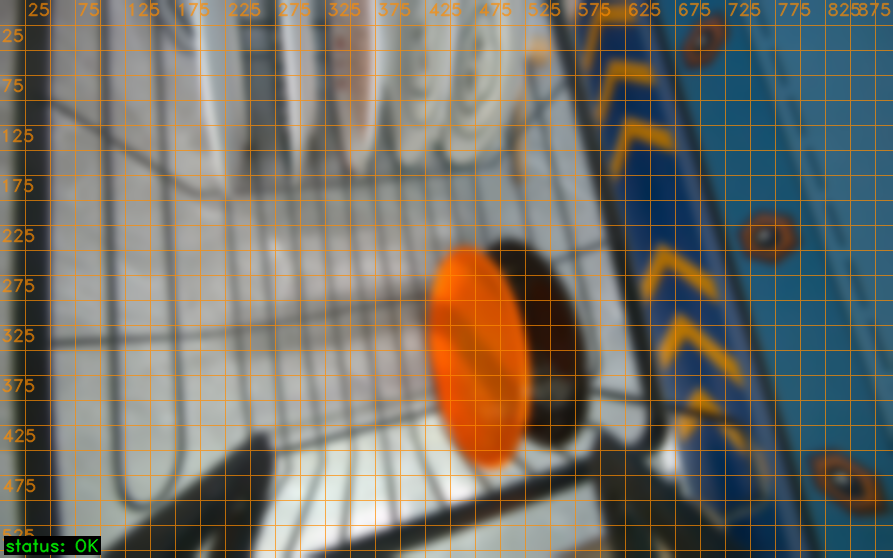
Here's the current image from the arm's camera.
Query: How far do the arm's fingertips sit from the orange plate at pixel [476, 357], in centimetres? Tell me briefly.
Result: Approximately 15.8 centimeters.
